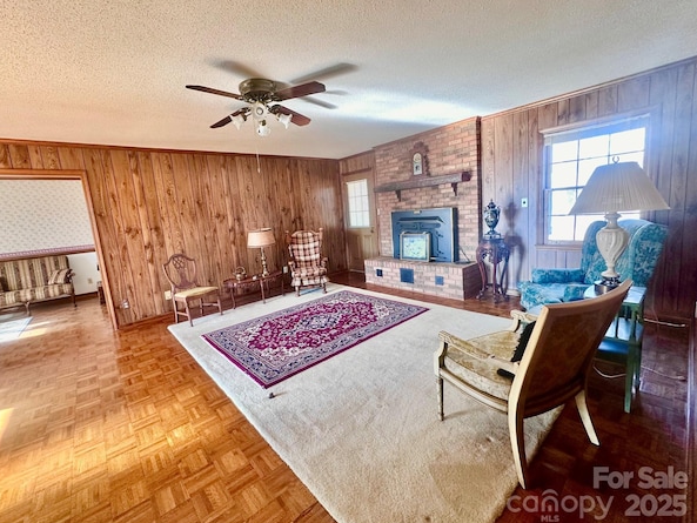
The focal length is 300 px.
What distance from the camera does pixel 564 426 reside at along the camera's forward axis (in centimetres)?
173

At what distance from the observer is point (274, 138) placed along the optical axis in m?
4.03

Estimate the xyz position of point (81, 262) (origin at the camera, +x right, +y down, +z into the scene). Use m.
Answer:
(-5.50, 0.02, 5.91)

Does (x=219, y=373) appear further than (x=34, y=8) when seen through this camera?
Yes

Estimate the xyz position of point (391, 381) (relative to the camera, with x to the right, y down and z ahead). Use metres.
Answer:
(0.31, 0.88, 2.22)

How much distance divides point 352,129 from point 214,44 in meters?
2.42

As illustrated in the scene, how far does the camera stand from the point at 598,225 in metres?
2.92

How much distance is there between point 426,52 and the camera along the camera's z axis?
6.82 feet

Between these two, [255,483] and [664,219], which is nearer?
[255,483]

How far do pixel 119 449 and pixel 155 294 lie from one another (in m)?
2.88

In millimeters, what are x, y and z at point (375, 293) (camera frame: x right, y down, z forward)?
(397, 475, 4524)

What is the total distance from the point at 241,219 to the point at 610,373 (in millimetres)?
4779

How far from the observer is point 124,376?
257cm

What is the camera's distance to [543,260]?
366 cm

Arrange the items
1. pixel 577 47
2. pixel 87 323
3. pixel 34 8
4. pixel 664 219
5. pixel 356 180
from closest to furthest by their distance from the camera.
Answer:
pixel 34 8 < pixel 577 47 < pixel 664 219 < pixel 87 323 < pixel 356 180

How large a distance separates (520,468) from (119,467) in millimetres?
2021

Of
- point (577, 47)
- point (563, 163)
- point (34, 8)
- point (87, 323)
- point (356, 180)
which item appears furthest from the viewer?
point (356, 180)

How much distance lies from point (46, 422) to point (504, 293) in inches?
182

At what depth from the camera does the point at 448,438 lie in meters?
1.66

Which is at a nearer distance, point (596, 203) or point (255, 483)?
point (255, 483)

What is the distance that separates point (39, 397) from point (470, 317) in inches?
156

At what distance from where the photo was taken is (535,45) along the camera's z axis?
6.96 feet

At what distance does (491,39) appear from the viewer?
6.50 feet
